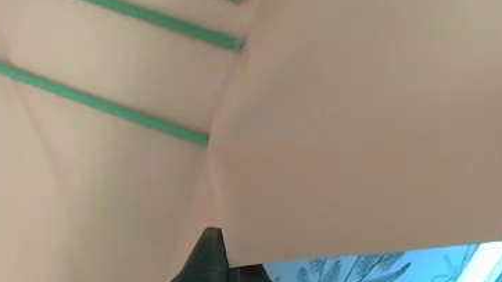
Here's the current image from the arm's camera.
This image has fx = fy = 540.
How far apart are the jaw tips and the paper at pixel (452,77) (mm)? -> 111
